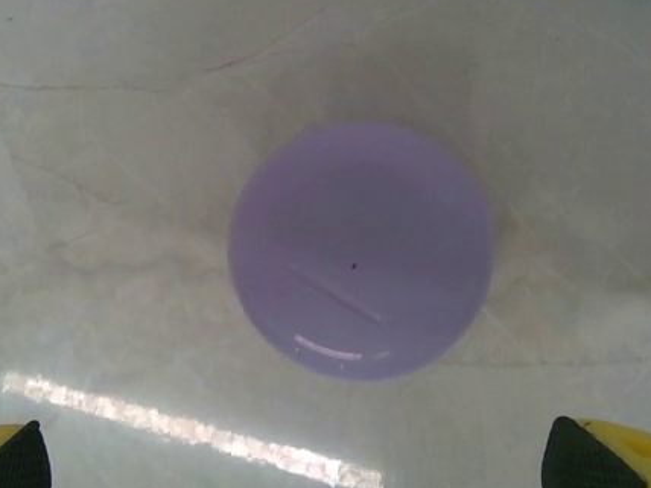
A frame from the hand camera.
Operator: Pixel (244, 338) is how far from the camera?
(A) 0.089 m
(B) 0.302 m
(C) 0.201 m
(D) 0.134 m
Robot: D
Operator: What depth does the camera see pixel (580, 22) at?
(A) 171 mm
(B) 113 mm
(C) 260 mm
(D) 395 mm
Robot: B
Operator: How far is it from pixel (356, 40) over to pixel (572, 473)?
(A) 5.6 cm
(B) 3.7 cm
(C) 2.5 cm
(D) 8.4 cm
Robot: D
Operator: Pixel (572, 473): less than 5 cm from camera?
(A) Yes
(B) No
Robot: B
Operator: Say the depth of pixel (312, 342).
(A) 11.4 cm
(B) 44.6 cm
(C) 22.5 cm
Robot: A
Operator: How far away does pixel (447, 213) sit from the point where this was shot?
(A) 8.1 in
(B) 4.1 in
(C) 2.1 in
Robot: B
